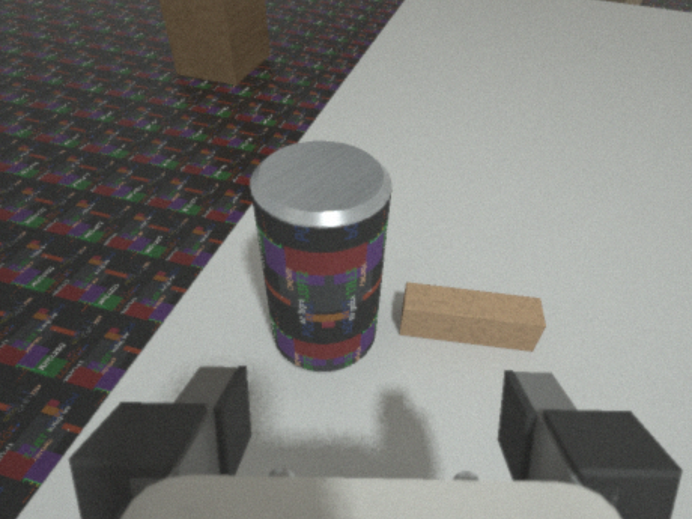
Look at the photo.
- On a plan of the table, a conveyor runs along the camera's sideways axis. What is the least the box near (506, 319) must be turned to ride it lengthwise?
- 9 deg
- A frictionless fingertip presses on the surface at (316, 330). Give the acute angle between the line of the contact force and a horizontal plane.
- 0 deg
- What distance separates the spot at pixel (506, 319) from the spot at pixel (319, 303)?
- 4.7 inches
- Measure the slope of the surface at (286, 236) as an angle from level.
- 90 deg
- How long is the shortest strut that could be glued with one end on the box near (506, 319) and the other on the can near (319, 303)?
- 0.6 inches
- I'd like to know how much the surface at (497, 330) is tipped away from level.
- 90 deg
